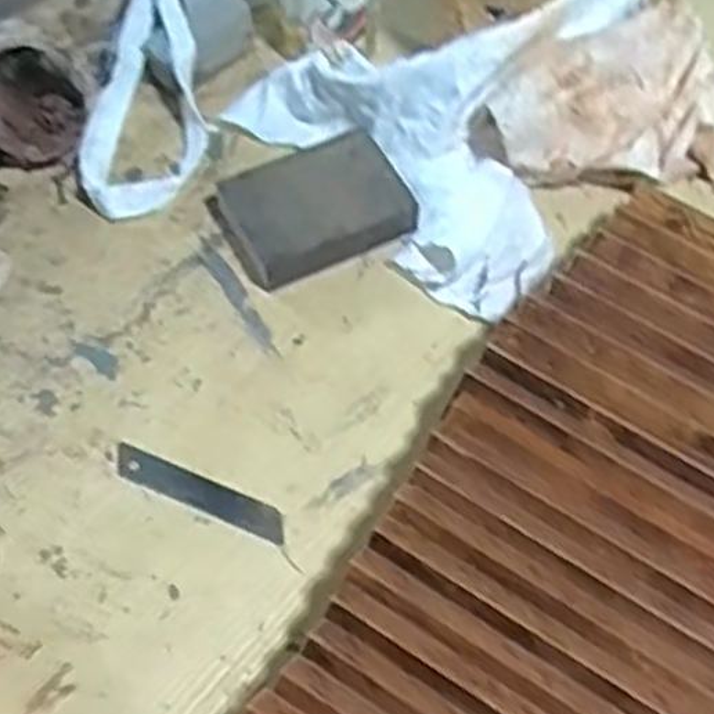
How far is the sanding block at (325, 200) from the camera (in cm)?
61.7
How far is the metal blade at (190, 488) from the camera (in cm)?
54.2
